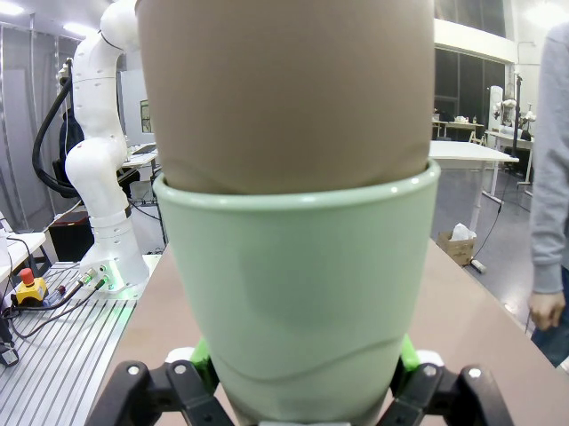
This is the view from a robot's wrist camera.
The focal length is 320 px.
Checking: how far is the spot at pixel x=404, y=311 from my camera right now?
I'd estimate 0.08 meters.

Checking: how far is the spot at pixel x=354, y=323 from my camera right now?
I'd estimate 0.07 meters.

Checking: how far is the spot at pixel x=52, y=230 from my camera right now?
I'd estimate 1.95 meters.

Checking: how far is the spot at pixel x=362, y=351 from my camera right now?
I'd estimate 0.08 meters.

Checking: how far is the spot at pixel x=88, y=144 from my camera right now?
I'd estimate 0.61 meters.

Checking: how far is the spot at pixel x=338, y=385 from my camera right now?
I'd estimate 0.08 meters.

